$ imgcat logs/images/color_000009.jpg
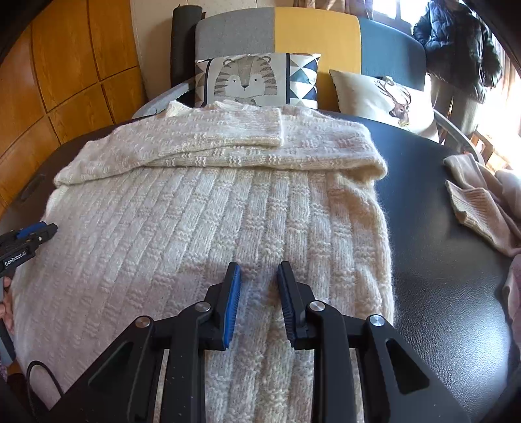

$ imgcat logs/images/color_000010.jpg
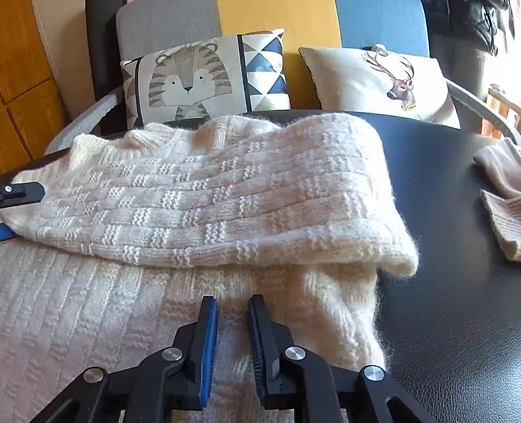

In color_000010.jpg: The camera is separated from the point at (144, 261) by 5.4 in.
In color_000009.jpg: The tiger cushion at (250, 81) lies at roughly 25.0 in from the camera.
